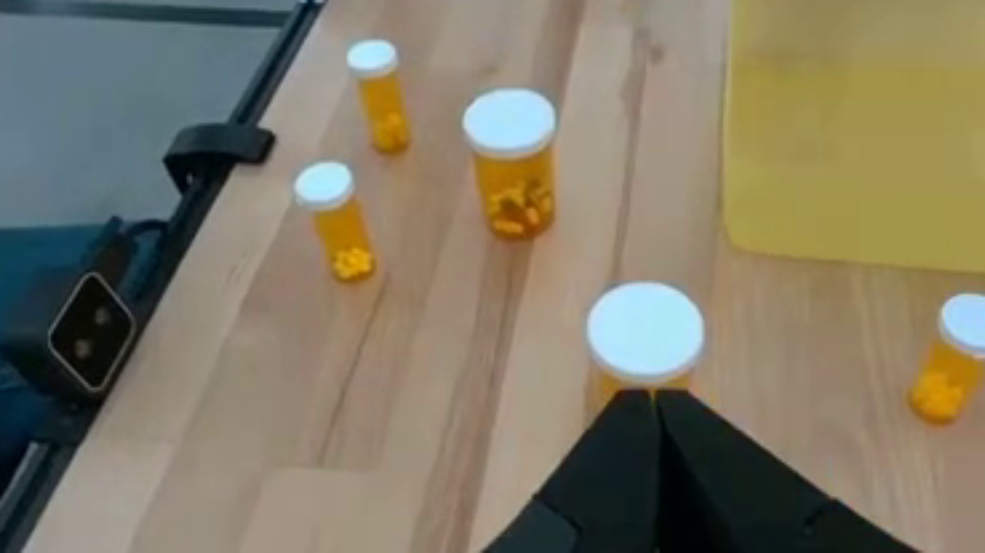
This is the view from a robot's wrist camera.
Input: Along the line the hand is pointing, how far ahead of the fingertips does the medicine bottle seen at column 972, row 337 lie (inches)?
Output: Roughly 8.1 inches ahead of the tips.
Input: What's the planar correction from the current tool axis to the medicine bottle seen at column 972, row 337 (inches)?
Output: Move 5.8 inches right and 3.3 inches down.
